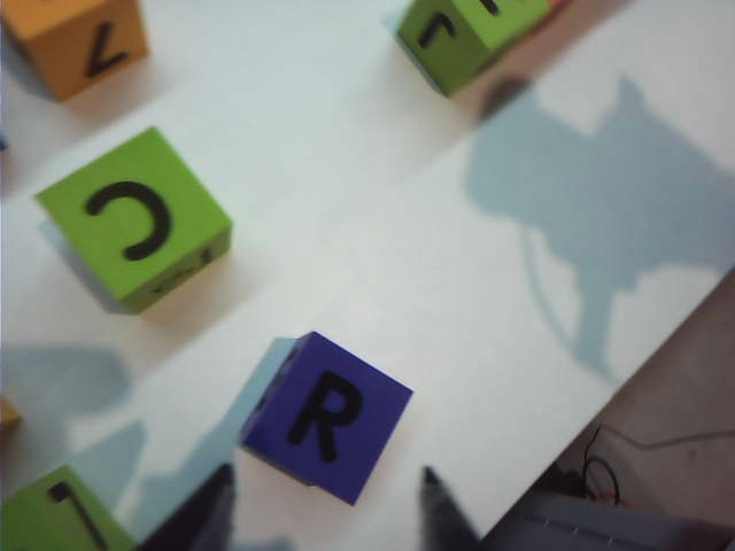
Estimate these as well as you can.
In the robot's wrist image, does the tool tip move up or down to aim at the yellow-orange cube @ [75, 40]?
[A] down
[B] up
B
Am I supposed to move up or down in my camera frame to point at the green cube @ [54, 513]?
[A] up
[B] down
B
State whether the green cube @ [54, 513] appears left or right of the gripper.
[A] right
[B] left
B
How far does the arm still need to advance before the fingertips are even with the green block @ [133, 211]?
[A] 12.1 cm
[B] 8.2 cm
[C] 17.9 cm
A
Please say distance from gripper finger tip until the blue block @ [325, 418].
[A] 11.2 cm
[B] 19.7 cm
A
Is it a move to the right to line the TCP up with the yellow-orange cube @ [75, 40]?
[A] No
[B] Yes
A
What's the distance from my viewpoint to the yellow-orange cube @ [75, 40]?
[A] 15.4 cm
[B] 44.4 cm
[C] 31.2 cm
[D] 21.9 cm
D
Looking down the gripper's axis, how far ahead of the tips is the green cube @ [54, 513]?
[A] 5.3 cm
[B] 23.1 cm
[C] 11.1 cm
[D] 48.2 cm
A
